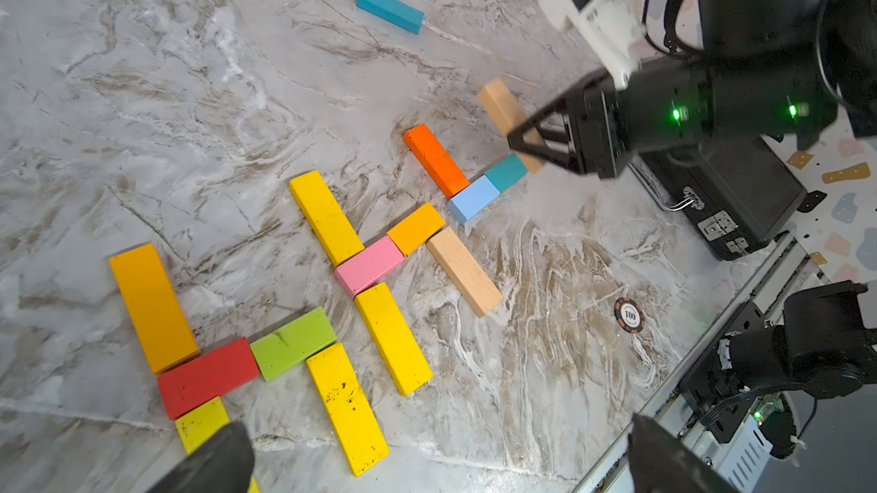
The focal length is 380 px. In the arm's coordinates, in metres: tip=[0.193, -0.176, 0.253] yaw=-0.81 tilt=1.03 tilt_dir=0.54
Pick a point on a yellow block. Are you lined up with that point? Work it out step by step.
Yellow block: at (349, 408)
Spot straight below the gripper: (330, 452)
Gap right in the image ~ 0.009 m
Gap up in the image ~ 0.028 m
Image right, in the arm's axes = (cos(yaw), sin(yaw)) = (cos(-0.81), sin(-0.81)) = (0.689, -0.724)
Image up, in the arm's axes = (-sin(yaw), cos(yaw)) = (0.724, 0.689)
Move = gap right * image right + gap up * image up = 0.009 * (0.689, -0.724) + 0.028 * (0.724, 0.689) = (0.026, 0.013) m
Target = tip + move = (0.193, -0.176) + (0.026, 0.013) = (0.219, -0.163) m
Length of the move = sqrt(0.026**2 + 0.013**2) = 0.029 m
Lined up (within 0.02 m)? 0.029 >= 0.02, so no
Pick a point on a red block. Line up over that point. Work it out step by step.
Red block: at (221, 370)
Spot straight below the gripper: (330, 452)
Gap right in the image ~ -0.086 m
Gap up in the image ~ 0.049 m
Image right, in the arm's axes = (cos(yaw), sin(yaw)) = (cos(-0.81), sin(-0.81)) = (0.689, -0.724)
Image up, in the arm's axes = (-sin(yaw), cos(yaw)) = (0.724, 0.689)
Move = gap right * image right + gap up * image up = -0.086 * (0.689, -0.724) + 0.049 * (0.724, 0.689) = (-0.024, 0.096) m
Target = tip + move = (0.193, -0.176) + (-0.024, 0.096) = (0.169, -0.080) m
Length of the move = sqrt((-0.024)**2 + 0.096**2) = 0.099 m
Lined up before moving (within 0.02 m)? 0.099 >= 0.02, so no
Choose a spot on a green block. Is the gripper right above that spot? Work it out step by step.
Green block: at (307, 335)
Spot straight below the gripper: (330, 452)
Gap right in the image ~ -0.031 m
Gap up in the image ~ 0.078 m
Image right, in the arm's axes = (cos(yaw), sin(yaw)) = (cos(-0.81), sin(-0.81)) = (0.689, -0.724)
Image up, in the arm's axes = (-sin(yaw), cos(yaw)) = (0.724, 0.689)
Move = gap right * image right + gap up * image up = -0.031 * (0.689, -0.724) + 0.078 * (0.724, 0.689) = (0.035, 0.076) m
Target = tip + move = (0.193, -0.176) + (0.035, 0.076) = (0.228, -0.100) m
Length of the move = sqrt(0.035**2 + 0.076**2) = 0.084 m
Lined up (within 0.02 m)? 0.084 >= 0.02, so no
